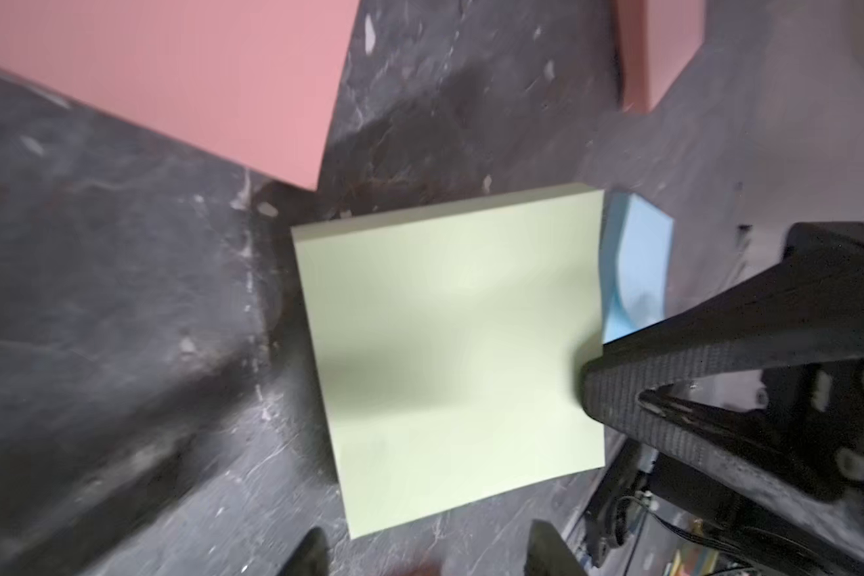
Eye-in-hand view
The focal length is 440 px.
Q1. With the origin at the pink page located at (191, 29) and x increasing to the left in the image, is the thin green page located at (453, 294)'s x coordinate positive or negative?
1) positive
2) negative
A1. 2

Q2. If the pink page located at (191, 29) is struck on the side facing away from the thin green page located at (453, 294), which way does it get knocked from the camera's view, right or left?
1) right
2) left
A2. 1

